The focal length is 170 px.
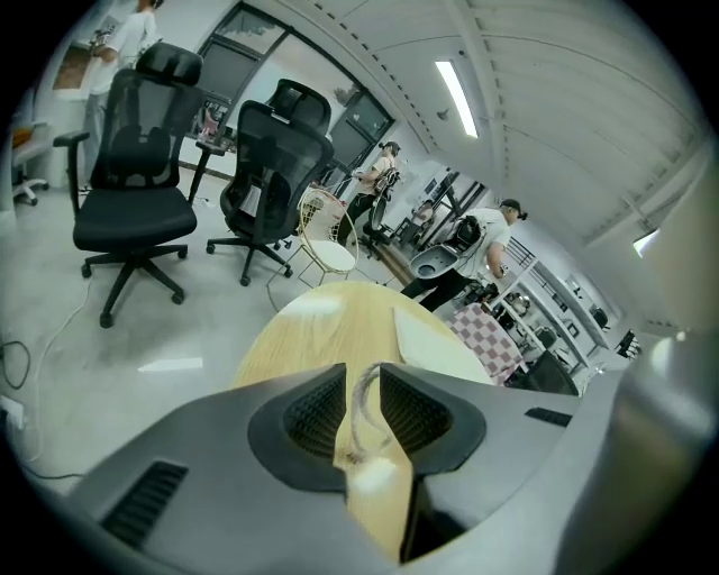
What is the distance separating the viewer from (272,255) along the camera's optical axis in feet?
4.212

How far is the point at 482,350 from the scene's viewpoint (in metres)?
1.191

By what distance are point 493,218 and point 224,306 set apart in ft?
7.377

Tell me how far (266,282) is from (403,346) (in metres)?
1.233

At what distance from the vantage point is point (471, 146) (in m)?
2.537

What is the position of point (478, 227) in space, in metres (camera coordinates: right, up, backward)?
(1.059, 0.499, -1.319)

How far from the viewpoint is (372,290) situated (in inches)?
13.93

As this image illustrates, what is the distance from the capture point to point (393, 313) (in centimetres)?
32.9

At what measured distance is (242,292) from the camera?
3.308 ft

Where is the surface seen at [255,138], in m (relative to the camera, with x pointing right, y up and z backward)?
(-0.482, 0.660, -0.561)

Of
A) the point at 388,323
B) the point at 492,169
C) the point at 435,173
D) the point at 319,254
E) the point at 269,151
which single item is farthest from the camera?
the point at 435,173

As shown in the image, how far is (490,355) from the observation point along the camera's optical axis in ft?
3.741

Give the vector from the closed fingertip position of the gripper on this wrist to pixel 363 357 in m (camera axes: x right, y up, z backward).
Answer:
(-0.005, -0.044, -0.099)

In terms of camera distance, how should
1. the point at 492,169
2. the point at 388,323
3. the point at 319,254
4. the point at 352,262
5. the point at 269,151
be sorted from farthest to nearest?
the point at 492,169, the point at 352,262, the point at 319,254, the point at 269,151, the point at 388,323

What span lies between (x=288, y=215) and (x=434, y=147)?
4.789 m

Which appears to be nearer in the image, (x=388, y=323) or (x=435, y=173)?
(x=388, y=323)

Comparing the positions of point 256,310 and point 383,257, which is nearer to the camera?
point 256,310

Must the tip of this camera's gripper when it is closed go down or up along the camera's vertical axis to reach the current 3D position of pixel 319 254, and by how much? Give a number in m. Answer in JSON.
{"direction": "up", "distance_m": 0.222}

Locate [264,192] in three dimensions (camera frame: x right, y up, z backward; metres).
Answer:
(-0.509, 0.477, -0.767)

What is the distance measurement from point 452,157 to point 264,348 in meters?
5.144

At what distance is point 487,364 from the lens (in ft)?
3.759

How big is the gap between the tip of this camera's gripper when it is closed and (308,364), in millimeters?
83

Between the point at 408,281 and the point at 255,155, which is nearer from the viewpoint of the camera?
the point at 255,155

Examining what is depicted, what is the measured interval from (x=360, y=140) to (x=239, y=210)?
3.530 meters

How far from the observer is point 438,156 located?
3.643 m

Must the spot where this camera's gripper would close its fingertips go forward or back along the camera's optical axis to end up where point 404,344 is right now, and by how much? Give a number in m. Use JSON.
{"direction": "forward", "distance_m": 0.165}

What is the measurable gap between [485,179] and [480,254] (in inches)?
118.61
